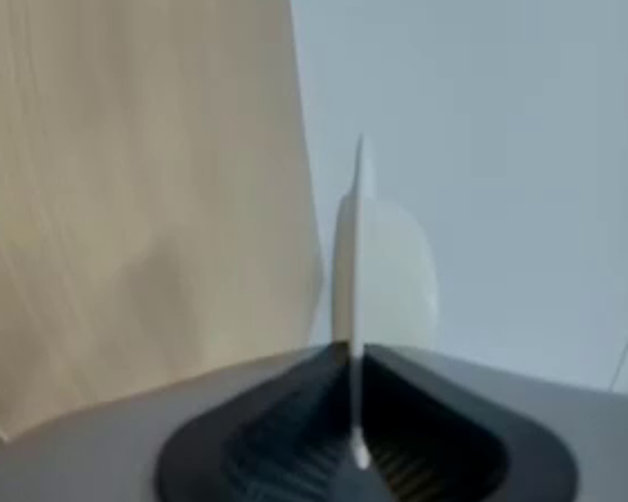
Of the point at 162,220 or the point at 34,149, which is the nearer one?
the point at 34,149

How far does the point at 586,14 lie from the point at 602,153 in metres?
0.489

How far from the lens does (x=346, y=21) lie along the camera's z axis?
0.857 m

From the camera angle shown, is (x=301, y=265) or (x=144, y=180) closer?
(x=144, y=180)

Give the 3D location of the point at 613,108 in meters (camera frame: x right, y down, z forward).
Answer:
(1.038, -0.448, 0.849)

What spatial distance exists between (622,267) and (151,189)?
1.673 m

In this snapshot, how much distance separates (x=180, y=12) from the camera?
0.336 metres

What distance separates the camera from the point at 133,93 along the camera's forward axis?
0.918ft

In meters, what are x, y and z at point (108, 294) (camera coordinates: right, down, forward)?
(-0.171, 0.041, 0.266)

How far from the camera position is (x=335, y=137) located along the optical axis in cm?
104.2

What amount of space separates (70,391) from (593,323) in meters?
1.799

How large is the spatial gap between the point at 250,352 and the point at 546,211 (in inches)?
43.62

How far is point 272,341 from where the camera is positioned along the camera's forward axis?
0.673 meters

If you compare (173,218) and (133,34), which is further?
(173,218)

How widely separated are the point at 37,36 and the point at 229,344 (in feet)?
1.413

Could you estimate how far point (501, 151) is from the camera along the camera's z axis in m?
0.989

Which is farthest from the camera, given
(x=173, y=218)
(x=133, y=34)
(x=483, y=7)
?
(x=483, y=7)

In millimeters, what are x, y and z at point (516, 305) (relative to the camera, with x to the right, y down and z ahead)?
(824, 251, 1274)

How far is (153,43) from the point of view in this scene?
0.297 meters

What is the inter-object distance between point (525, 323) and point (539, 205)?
21.71 inches

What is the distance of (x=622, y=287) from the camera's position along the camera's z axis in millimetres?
1175

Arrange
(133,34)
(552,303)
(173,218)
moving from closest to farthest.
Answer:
(133,34) < (173,218) < (552,303)

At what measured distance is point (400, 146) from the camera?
3.381 ft
